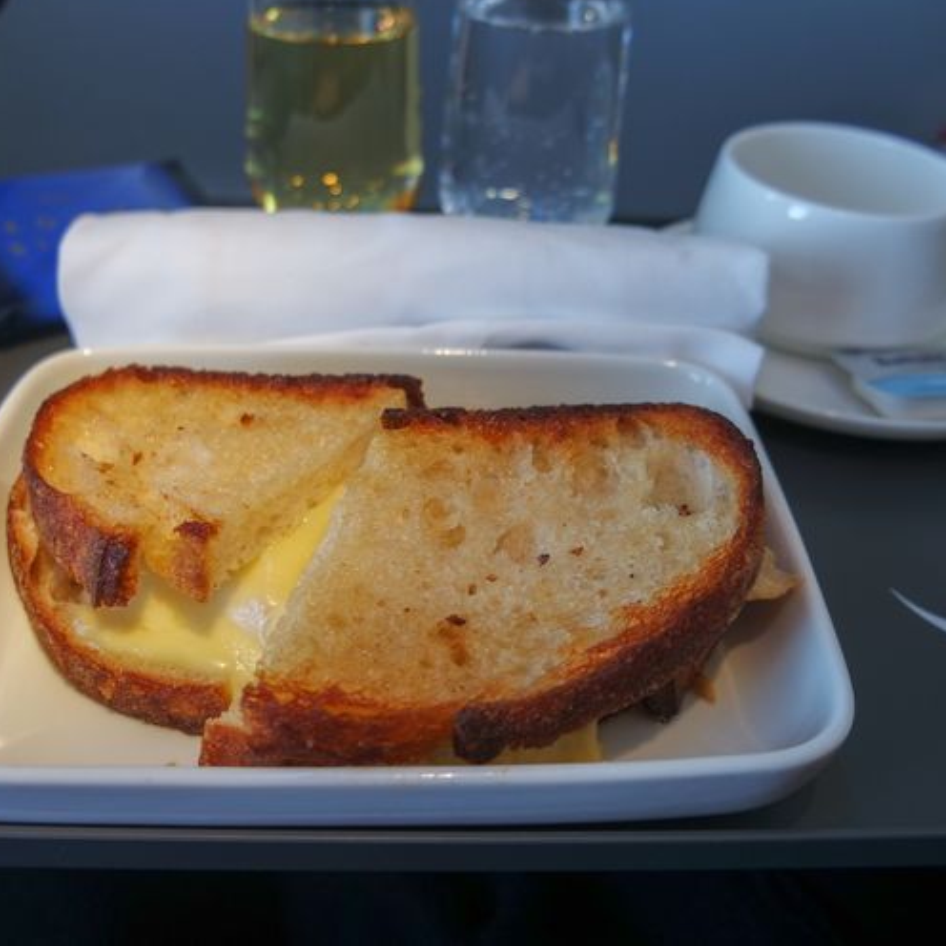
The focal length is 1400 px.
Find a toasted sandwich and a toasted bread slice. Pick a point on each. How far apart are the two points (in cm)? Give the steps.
Toasted sandwich: pixel (378, 563), depth ≈ 28.3 cm
Toasted bread slice: pixel (502, 584), depth ≈ 28.1 cm
Difference in the image plane ≈ 2.5 cm
Depth difference = 28.3 - 28.1 = 0.2 cm
Distance = sqrt(difference in the image plane^2 + depth difference^2) = sqrt(2.5^2 + 0.2^2) = 2.5 cm
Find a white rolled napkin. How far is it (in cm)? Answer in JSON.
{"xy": [409, 285], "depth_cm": 34.8}
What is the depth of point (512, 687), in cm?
25.6
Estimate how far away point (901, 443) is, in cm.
35.3
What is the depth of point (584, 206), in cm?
40.6
